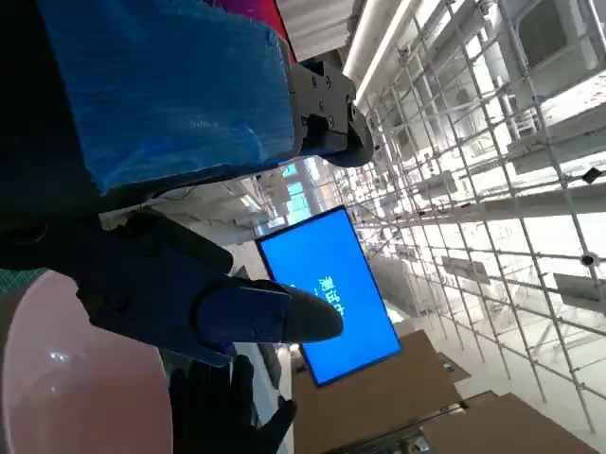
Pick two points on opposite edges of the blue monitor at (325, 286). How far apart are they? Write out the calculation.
True span ≈ 55.4 cm
Endpoints: (299, 223), (360, 368)
Span in the image = sqrt((360 - 299)^2 + (368 - 223)^2) = 157 px
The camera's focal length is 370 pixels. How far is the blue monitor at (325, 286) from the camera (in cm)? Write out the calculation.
Distance = focal length * true span / span in the image = 370 * 55.4 / 157 = 130.6 cm
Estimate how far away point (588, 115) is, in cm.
233.5
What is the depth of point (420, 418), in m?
3.180
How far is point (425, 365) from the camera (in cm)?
354.2
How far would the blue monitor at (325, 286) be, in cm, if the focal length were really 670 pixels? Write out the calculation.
Distance = focal length * true span / span in the image = 670 * 55.4 / 157 = 236.4 cm
